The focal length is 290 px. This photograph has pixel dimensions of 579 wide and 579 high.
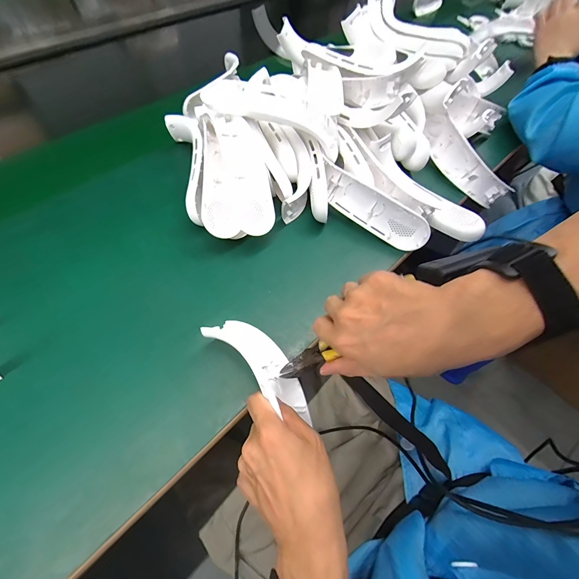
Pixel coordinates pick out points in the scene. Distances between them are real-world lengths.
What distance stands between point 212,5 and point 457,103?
1.83m

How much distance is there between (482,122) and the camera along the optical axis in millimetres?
464

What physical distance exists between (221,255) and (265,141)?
0.17 meters

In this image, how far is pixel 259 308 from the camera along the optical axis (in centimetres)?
34.5

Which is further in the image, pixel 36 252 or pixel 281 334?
pixel 36 252

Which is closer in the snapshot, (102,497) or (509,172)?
(102,497)

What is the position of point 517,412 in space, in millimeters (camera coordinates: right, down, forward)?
(819, 442, 1054)

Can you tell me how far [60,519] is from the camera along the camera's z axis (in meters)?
0.24

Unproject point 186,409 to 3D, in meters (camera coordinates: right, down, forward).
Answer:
(-0.103, 0.120, 0.291)

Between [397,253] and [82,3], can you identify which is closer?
[397,253]

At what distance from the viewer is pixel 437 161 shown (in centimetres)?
48.3

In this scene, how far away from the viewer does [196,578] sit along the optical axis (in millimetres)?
771

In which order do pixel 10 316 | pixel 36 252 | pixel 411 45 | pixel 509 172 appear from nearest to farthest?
pixel 10 316 < pixel 36 252 < pixel 411 45 < pixel 509 172

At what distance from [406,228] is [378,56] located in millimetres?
336

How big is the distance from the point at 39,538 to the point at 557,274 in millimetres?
421

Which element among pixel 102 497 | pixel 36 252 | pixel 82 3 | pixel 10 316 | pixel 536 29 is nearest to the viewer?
pixel 102 497

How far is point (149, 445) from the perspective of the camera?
0.27 meters

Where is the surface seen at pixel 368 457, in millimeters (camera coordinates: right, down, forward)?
(121, 258, 448)

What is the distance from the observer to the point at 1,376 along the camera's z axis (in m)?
0.28

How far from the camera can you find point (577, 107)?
431mm

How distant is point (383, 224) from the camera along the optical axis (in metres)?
0.40

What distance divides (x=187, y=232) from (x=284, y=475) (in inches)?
11.72

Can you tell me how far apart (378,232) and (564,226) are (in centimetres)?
22.3
